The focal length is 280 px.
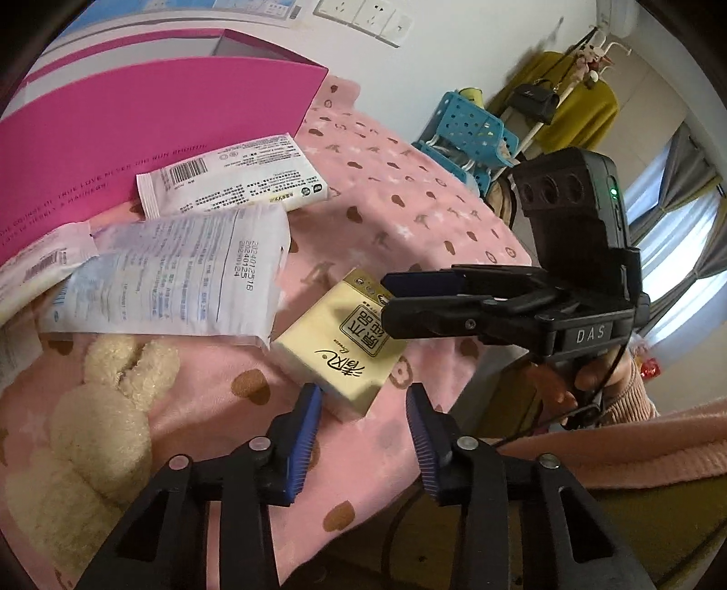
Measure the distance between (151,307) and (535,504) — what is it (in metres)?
0.151

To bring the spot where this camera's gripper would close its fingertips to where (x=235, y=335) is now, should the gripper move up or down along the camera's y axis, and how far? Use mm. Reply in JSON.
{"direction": "up", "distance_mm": 28}

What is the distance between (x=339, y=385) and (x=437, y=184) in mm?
363

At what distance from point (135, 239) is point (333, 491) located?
158 millimetres

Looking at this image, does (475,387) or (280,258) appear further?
(475,387)

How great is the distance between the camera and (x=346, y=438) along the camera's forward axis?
12.9 centimetres

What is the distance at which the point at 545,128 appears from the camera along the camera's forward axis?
739mm

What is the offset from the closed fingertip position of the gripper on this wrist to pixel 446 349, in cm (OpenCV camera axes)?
(5.8, -1.2, 6.2)

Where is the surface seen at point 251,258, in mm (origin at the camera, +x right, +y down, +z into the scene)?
(-50, -26, 114)

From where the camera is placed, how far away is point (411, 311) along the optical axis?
0.408 feet

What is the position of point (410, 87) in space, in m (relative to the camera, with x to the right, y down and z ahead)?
(0.121, -0.616, 0.549)

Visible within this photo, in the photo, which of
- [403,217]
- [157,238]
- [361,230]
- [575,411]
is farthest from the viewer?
[403,217]

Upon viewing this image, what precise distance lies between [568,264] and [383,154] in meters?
0.310

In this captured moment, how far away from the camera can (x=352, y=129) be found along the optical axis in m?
0.364

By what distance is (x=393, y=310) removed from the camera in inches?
4.97

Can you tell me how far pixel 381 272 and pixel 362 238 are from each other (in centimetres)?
3.6

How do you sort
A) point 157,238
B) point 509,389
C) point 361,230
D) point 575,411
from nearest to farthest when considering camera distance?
point 157,238
point 575,411
point 361,230
point 509,389

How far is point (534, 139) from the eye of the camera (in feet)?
2.634

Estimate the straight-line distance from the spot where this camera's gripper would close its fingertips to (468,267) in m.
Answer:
0.121

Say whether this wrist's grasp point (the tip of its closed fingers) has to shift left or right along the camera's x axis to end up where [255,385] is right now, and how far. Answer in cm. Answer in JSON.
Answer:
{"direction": "left", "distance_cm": 5.1}

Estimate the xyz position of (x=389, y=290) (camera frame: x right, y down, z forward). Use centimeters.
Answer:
(1.6, -1.8, 17.9)

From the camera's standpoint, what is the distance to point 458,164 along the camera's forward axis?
2.554ft

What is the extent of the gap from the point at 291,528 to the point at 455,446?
81 millimetres

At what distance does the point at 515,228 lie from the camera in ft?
4.209

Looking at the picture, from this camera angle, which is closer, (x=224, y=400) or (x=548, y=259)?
(x=224, y=400)

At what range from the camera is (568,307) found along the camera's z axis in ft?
0.347

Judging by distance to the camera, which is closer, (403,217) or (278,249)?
(278,249)
